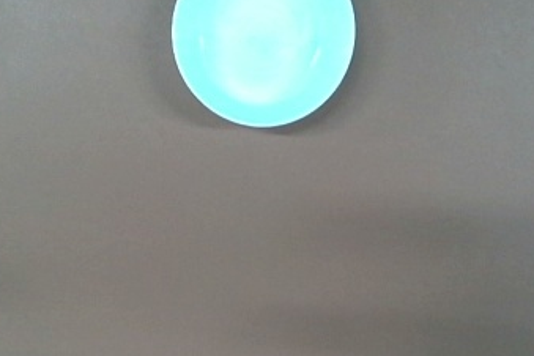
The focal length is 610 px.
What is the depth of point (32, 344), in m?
0.50
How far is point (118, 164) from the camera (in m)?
0.46
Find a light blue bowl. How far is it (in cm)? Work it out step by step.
Pixel: (265, 11)
Endpoints: (172, 31), (355, 31)
Size in pixels = 355 - 172 = 183 px
Actual size ≈ 12.2 cm
Depth = focal length × actual size / size in pixels = 610 × 12.2 / 183 = 40.7 cm
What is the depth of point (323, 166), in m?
0.46
